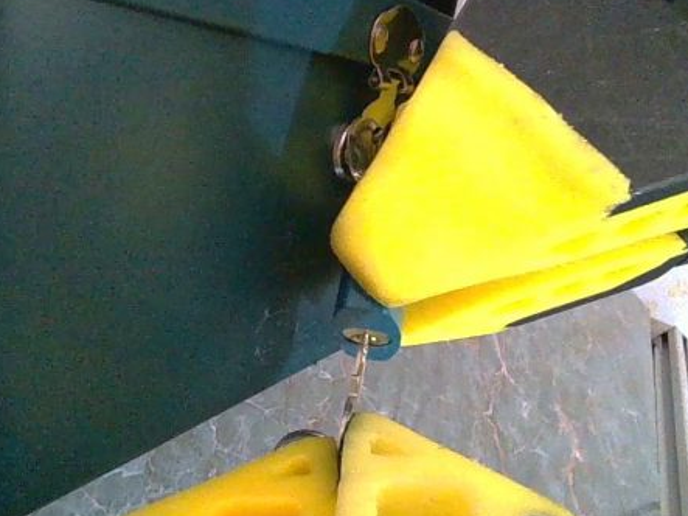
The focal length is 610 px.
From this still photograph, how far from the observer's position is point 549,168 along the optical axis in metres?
0.083

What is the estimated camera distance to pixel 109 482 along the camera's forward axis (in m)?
0.173

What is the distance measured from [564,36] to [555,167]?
0.86 inches

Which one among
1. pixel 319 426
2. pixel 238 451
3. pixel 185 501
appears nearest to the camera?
pixel 185 501

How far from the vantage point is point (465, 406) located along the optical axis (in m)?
0.315

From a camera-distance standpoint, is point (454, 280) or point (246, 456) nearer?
point (454, 280)

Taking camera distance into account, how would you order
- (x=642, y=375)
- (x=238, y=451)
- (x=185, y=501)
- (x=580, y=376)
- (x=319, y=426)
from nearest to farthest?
(x=185, y=501)
(x=238, y=451)
(x=319, y=426)
(x=580, y=376)
(x=642, y=375)

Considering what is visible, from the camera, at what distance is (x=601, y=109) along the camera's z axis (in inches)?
3.33

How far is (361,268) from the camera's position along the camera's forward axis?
0.095 m

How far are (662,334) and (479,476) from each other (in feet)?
2.305

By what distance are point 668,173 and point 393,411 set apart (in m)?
0.211

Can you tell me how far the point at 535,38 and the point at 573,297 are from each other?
0.052 meters

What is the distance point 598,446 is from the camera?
0.390 meters

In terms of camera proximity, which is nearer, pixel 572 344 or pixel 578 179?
pixel 578 179

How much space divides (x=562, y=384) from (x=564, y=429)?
0.042 m

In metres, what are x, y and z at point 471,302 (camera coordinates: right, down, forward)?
(0.021, 0.007, 0.103)

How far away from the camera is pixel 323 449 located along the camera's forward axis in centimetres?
8.4

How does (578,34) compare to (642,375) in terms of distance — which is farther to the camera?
(642,375)

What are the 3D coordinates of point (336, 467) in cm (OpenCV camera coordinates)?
(-0.1, 2.7, 7.9)

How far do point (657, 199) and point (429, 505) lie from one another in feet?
0.164

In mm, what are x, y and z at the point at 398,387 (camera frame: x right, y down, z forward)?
(25, 60, 287)

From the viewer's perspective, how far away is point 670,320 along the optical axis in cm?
67.8

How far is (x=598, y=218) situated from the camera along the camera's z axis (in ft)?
0.269
